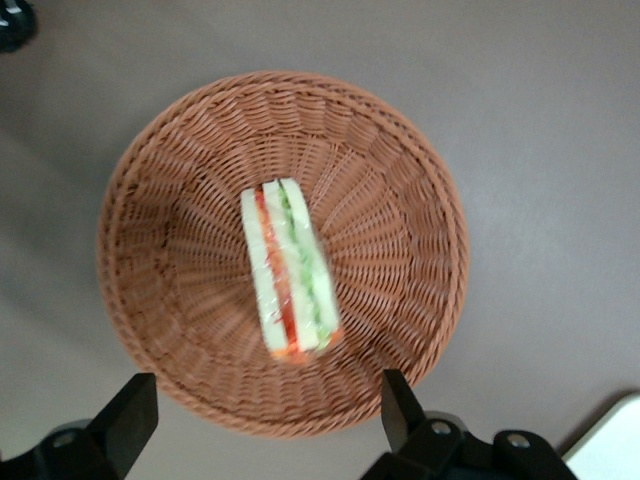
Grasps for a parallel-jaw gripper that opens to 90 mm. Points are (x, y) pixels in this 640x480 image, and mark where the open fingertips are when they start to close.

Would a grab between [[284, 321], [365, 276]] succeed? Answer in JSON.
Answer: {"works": false, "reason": "finger_hits_object"}

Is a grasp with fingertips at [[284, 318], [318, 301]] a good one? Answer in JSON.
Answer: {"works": false, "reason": "too_narrow"}

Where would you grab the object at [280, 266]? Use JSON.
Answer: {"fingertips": [[259, 327], [340, 283]]}

